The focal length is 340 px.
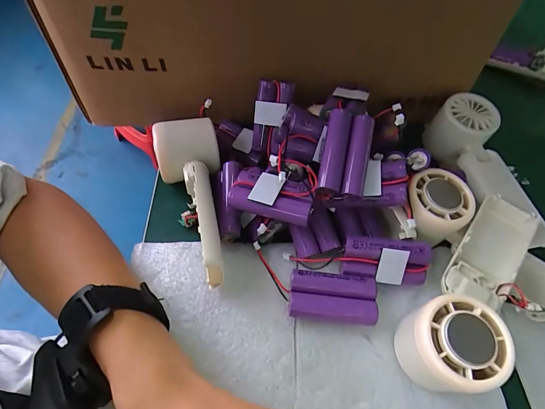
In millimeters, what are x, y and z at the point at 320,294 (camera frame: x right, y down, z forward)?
(36, 68, 255)

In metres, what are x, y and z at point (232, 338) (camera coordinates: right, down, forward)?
(-0.029, 0.099, 0.249)

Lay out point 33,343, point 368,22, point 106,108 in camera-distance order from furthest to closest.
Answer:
point 33,343, point 106,108, point 368,22

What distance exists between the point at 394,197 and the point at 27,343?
424 mm

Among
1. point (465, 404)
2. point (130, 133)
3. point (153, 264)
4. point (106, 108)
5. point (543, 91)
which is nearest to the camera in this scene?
point (465, 404)

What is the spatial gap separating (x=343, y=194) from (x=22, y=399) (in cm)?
32.2

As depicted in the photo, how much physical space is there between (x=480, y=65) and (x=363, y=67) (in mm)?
127

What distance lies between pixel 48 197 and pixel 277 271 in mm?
200

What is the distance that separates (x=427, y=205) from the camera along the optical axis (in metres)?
0.272

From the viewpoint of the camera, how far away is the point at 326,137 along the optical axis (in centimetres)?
27.0

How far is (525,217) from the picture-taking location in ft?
0.915

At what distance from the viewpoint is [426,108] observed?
378 mm

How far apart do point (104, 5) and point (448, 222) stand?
314mm

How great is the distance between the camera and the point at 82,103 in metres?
0.350

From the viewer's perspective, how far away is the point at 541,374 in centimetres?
25.5

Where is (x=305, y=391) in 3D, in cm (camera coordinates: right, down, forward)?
(2.2, 12.9, 23.3)

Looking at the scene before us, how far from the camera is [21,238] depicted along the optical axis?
25.2cm

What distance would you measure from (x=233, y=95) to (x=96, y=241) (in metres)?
0.198

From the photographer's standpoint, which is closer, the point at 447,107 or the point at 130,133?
the point at 447,107

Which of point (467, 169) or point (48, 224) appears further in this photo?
point (467, 169)

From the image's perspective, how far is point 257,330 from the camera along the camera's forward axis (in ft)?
0.831

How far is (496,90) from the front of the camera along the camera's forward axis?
49.2 cm

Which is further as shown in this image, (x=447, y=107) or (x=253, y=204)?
(x=447, y=107)
